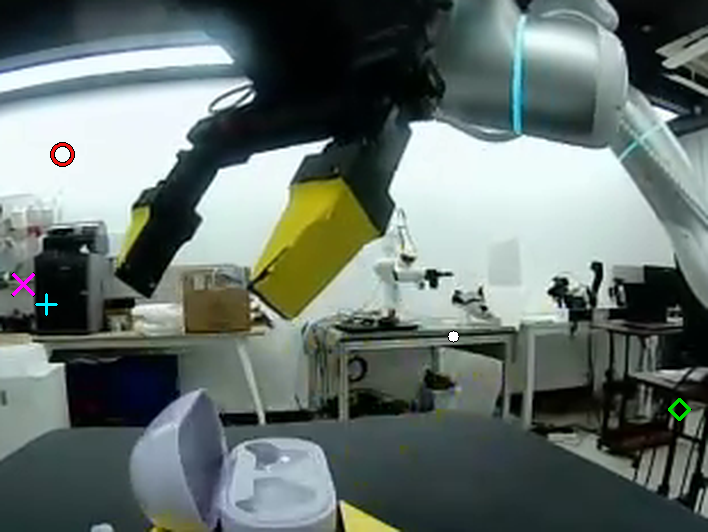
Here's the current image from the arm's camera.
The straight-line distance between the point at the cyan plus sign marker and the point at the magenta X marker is 0.6 m.
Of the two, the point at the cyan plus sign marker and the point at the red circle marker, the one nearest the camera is the point at the cyan plus sign marker.
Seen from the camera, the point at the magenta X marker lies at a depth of 2.7 m.
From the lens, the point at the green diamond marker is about 1.0 m away.
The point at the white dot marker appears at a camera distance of 2.4 m.
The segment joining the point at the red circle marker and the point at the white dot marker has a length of 2.8 m.
